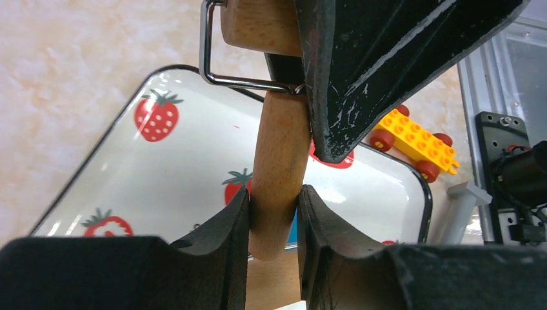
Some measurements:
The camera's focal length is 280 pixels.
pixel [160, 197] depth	28.4 centimeters
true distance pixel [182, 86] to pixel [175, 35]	7.9 centimeters
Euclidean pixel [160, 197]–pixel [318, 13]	26.6 centimeters
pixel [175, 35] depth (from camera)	35.8 centimeters
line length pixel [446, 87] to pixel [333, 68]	40.1 centimeters
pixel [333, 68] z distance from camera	8.3 centimeters
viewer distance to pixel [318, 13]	6.4 centimeters
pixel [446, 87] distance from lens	40.4 centimeters
